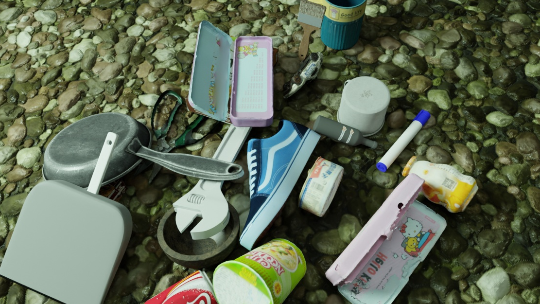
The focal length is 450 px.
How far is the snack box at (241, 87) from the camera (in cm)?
82.9
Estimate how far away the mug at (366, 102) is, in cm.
78.0
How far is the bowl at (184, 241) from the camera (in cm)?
67.1
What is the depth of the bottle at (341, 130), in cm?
75.8
